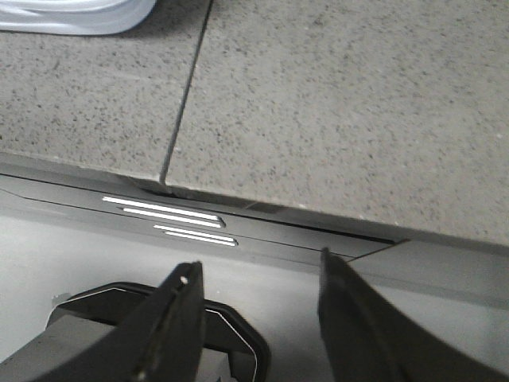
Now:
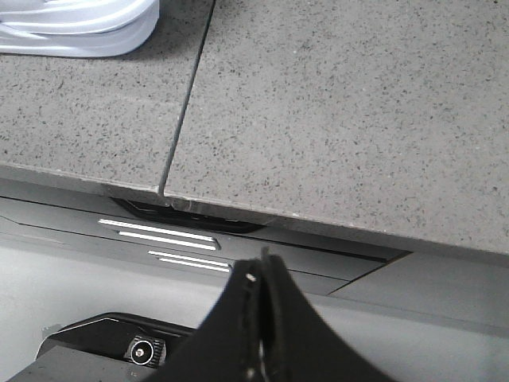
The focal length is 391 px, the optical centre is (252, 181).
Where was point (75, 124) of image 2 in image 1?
[71, 108]
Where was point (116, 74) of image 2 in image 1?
[114, 53]
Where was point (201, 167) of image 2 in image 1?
[204, 155]
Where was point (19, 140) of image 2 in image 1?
[14, 125]
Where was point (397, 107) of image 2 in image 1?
[415, 91]
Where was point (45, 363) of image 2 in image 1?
[55, 332]
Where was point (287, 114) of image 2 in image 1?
[296, 97]
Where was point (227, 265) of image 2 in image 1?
[231, 239]
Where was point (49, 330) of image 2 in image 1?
[59, 299]
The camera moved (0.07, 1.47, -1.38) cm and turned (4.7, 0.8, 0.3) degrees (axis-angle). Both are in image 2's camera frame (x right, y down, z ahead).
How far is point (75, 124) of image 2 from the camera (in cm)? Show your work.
Same point in image 1: (71, 108)
Lens distortion: small
Corrected for the turn = (71, 108) rotated by (-4.7, -0.8, -0.3) degrees = (66, 141)
Shift in y = 141 - 124 = 17 px
Pixels from centre = 141 - 181 = -40 px
Depth = (focal length · move down - pixels from centre · move ahead) / shift = (391 · 1.47 - (-40) · (-1.38)) / 17 = (574.77 - 55.2) / 17 = 519.57 / 17 = 30.6 cm
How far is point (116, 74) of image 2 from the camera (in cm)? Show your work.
Same point in image 1: (114, 53)
Lens distortion: small
Corrected for the turn = (114, 53) rotated by (-4.7, -0.8, -0.3) degrees = (111, 88)
Shift in y = 88 - 74 = 14 px
Pixels from centre = 88 - 181 = -93 px
Depth = (focal length · move down - pixels from centre · move ahead) / shift = (391 · 1.47 - (-93) · (-1.38)) / 14 = (574.77 - 128.34) / 14 = 446.43 / 14 = 31.9 cm
